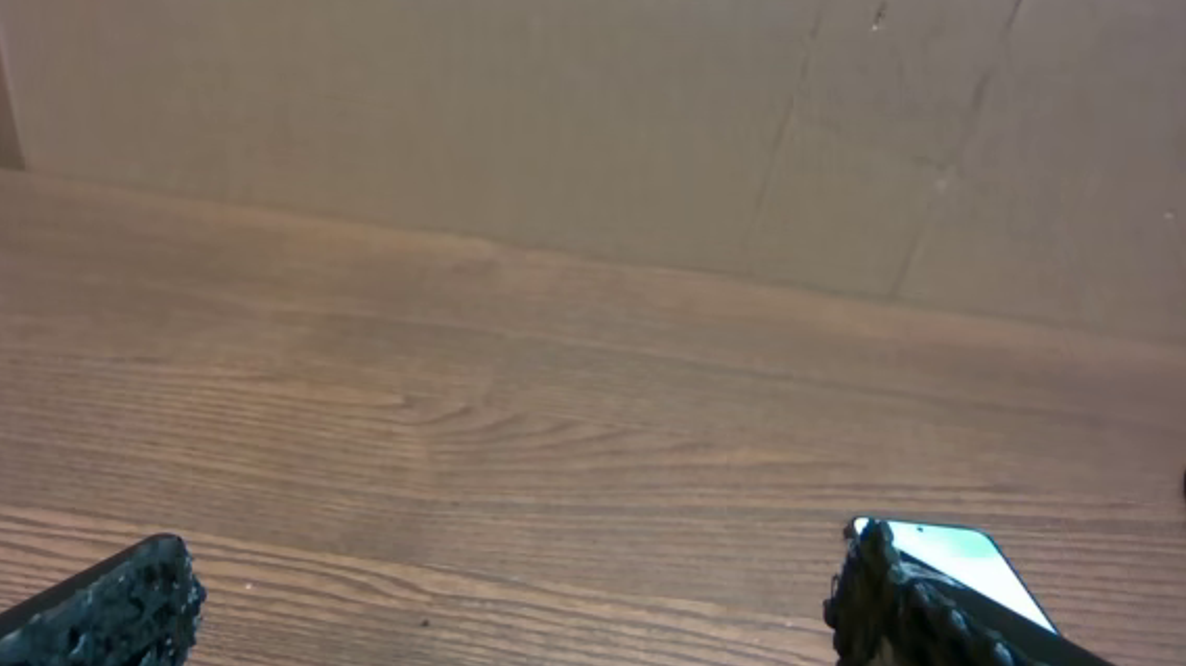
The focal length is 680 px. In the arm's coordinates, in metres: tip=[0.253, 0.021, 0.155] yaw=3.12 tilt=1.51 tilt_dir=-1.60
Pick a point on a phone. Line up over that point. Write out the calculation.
Phone: pixel (955, 550)
Where the gripper would land: below the picture
Gap right in the picture ≈ 0.240 m
Gap up in the picture ≈ 0.174 m
Picture right, in the arm's axes = (cos(yaw), sin(yaw)) = (cos(3.12), sin(3.12)) = (-1.000, 0.022)
Picture up, in the arm's axes = (-sin(yaw), cos(yaw)) = (-0.022, -1.000)
Move = gap right * picture right + gap up * picture up = 0.240 * (-1.000, 0.022) + 0.174 * (-0.022, -1.000) = (-0.244, -0.169) m
New position = tip + move = (0.253, 0.021) + (-0.244, -0.169) = (0.009, -0.148) m
Distance to move = sqrt((-0.244)^2 + (-0.169)^2) = 0.297 m
Lined up already (within 0.02 m)? 0.297 >= 0.02, so no
